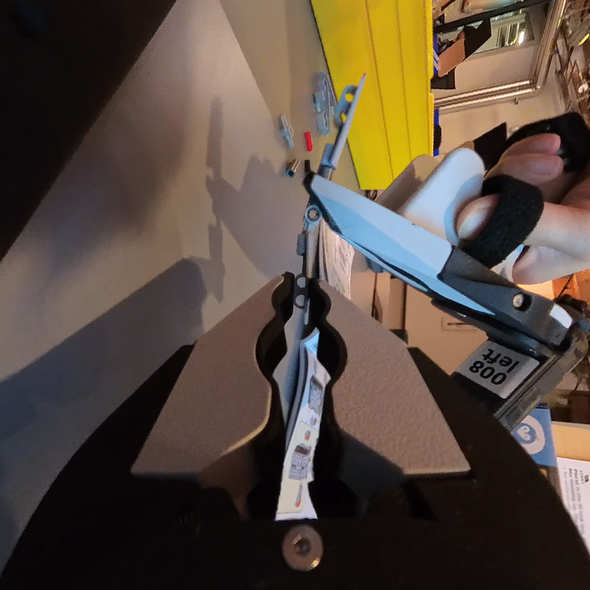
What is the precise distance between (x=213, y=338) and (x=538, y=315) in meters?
0.137

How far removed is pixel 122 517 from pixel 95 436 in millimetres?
21

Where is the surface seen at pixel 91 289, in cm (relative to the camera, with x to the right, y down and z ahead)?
(-6.9, -0.1, 12.0)

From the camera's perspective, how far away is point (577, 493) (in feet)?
1.371

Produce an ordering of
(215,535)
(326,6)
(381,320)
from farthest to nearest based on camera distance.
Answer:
(381,320) → (326,6) → (215,535)

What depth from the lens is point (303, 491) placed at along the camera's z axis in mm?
280

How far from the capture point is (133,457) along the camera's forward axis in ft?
0.220

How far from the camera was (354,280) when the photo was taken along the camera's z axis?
0.475 meters

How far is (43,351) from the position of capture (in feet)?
0.345

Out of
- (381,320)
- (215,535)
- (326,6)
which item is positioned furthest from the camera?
(381,320)

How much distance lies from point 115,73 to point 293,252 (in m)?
0.183

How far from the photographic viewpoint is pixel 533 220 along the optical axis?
0.468 feet

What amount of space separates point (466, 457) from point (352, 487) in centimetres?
2.4

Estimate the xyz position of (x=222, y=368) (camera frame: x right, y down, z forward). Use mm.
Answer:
(-18, 19, 88)

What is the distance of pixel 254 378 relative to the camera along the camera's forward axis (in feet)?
0.277

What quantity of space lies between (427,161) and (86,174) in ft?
0.495

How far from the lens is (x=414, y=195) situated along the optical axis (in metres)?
0.148

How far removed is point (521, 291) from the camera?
0.459ft

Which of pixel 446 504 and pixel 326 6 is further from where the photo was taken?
pixel 326 6

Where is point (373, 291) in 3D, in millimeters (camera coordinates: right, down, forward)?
(145, -3, 623)

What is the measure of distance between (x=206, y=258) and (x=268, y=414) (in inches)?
4.71
